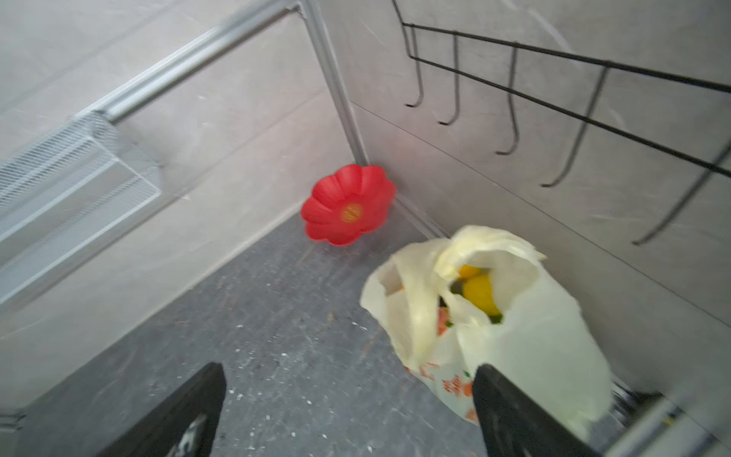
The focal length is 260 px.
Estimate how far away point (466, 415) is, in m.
0.341
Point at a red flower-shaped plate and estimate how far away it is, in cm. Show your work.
Pixel: (346, 206)
Edges: (305, 228), (389, 181)
Size in pixels = sqrt((389 - 305)**2 + (228 - 181)**2) = 96 px
Physical size ~ 24.3 cm
Depth = focal length * physical size / size in pixels = 260 * 24.3 / 96 = 65.8 cm
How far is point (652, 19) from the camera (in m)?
0.176
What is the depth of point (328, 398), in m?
0.462
